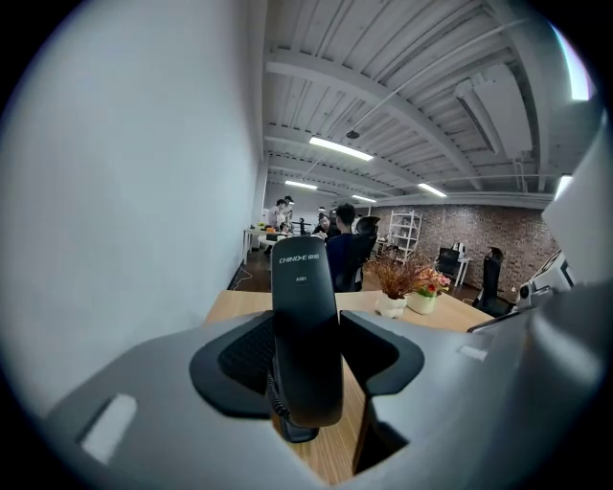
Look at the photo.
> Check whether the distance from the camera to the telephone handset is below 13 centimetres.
Yes.
